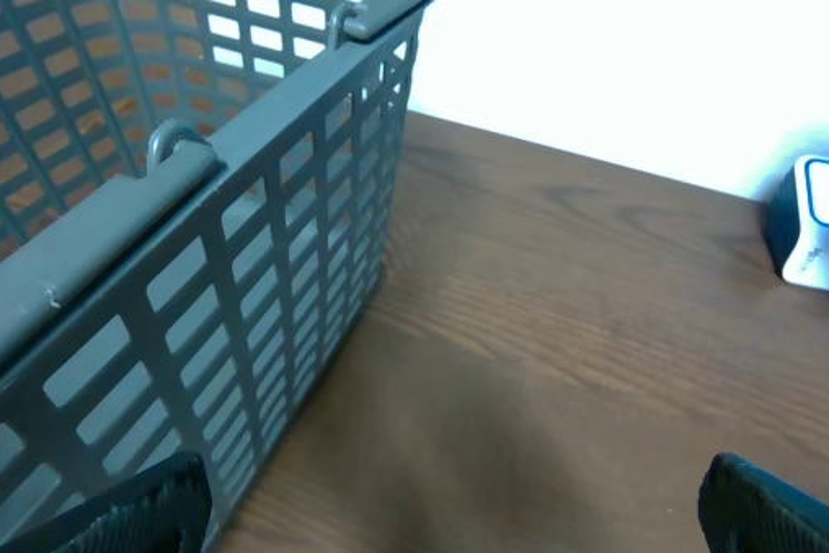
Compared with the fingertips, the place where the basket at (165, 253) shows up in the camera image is higher.
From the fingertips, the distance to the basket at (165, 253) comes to 9.3 cm.
